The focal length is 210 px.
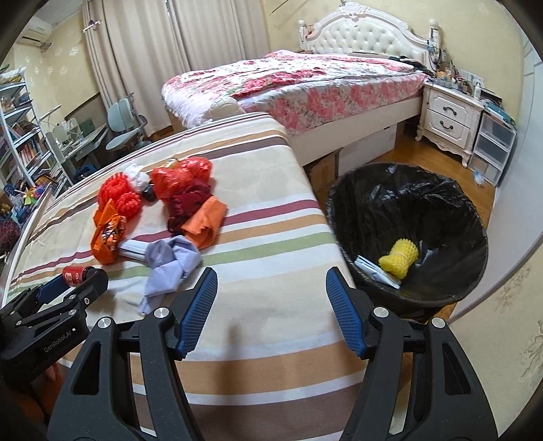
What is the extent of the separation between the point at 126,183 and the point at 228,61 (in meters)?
3.035

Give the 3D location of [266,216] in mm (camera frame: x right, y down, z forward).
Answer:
(-5, -3, 191)

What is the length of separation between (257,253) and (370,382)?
5.10 inches

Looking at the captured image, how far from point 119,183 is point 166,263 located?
0.482 ft

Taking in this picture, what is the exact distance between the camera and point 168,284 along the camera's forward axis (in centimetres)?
13.4

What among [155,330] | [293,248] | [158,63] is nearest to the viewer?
[155,330]

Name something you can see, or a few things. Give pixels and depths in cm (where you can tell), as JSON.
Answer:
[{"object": "black bag", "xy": [390, 204], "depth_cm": 33.4}, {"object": "yellow foam net", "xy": [400, 258]}, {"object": "lilac cloth", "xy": [171, 265], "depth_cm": 14.3}, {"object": "white nightstand", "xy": [448, 115]}, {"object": "red bottle", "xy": [76, 275]}, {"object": "floral quilt", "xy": [305, 85], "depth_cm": 68.5}]

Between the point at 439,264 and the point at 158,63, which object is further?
the point at 158,63

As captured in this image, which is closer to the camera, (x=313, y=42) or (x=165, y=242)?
(x=165, y=242)

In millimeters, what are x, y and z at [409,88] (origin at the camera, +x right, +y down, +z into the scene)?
(944, -900, 997)

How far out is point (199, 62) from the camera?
209.5 centimetres

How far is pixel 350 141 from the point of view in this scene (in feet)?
3.283

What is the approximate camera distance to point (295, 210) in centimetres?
19.1

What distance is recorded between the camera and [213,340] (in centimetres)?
11.8

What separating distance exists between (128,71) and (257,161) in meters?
2.841

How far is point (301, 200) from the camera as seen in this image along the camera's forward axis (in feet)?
0.651

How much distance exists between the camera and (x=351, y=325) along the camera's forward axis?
0.242 ft

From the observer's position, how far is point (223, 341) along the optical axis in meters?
0.117
